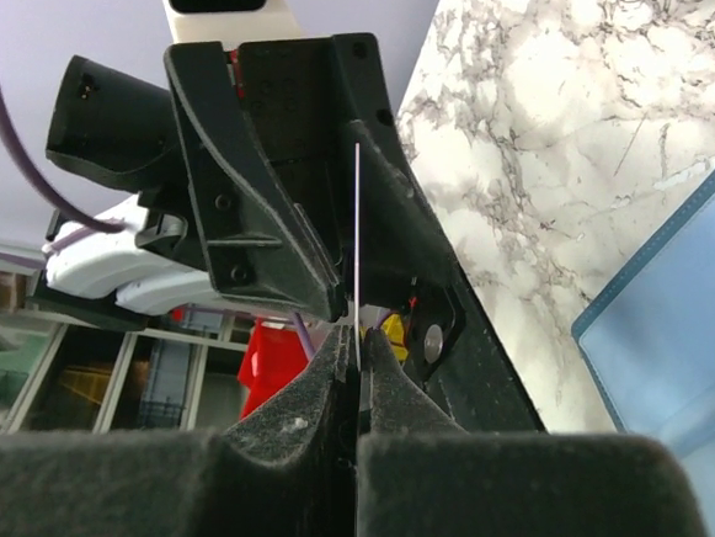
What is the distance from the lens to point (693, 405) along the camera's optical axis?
0.610 feet

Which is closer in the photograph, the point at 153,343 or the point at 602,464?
the point at 602,464

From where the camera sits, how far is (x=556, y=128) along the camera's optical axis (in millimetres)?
316

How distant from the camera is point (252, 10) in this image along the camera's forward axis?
0.237 metres

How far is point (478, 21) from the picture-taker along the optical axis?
461 mm

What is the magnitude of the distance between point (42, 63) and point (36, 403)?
217.9cm

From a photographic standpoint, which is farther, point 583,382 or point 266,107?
point 583,382

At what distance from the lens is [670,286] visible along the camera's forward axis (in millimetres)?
201

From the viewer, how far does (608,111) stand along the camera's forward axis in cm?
27.5

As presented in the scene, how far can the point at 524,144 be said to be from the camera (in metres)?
0.348

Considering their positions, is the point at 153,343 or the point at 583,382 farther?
the point at 153,343

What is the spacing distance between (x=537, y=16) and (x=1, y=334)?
2.775 metres

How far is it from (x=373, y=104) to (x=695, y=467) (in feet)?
0.605

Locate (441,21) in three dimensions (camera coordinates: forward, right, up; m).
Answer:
(0.549, 0.087, 0.256)

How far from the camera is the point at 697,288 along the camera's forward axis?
0.190 meters

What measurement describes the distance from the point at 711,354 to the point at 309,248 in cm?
14.6

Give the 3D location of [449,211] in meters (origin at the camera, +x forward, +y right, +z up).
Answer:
(0.442, 0.077, 0.048)
